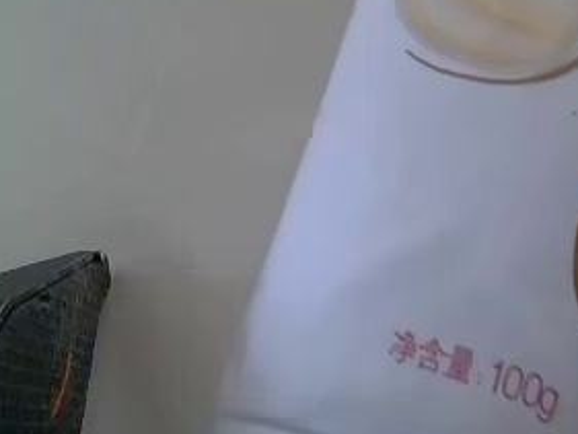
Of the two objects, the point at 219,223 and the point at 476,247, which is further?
the point at 219,223

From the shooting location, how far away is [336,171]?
88 millimetres

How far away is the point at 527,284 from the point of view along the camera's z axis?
0.079 metres

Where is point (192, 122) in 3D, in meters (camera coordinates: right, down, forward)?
(-0.013, -0.013, 0.113)

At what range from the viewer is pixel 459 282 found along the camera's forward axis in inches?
3.12

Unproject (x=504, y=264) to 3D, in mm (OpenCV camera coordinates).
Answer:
(21, 5, 80)

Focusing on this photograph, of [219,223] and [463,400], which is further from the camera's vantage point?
[219,223]

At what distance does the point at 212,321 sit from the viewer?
10.4cm

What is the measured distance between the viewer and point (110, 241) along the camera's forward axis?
0.353 ft

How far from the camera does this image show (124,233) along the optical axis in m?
0.108

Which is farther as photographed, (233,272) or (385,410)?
(233,272)

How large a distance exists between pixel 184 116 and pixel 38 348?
4.5cm

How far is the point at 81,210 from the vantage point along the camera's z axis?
0.109 m

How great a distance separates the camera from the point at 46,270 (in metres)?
0.087

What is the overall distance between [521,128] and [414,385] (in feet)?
0.095

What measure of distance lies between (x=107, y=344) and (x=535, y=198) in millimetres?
55

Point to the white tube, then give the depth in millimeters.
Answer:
[509, 175], 83 millimeters
